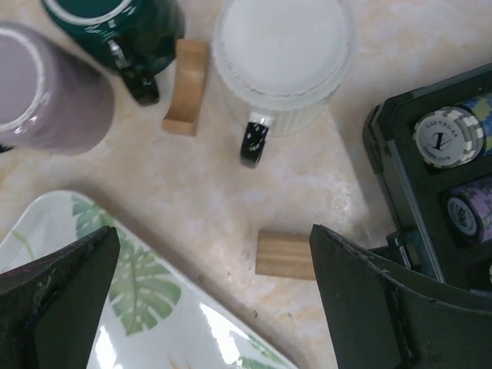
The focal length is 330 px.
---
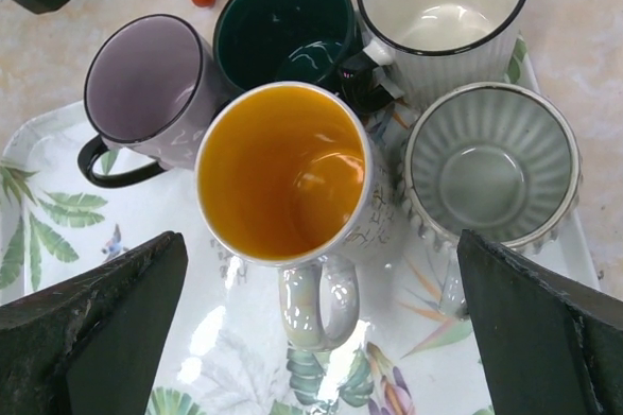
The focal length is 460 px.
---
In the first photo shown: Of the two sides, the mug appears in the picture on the left.
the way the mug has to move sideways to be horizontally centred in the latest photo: right.
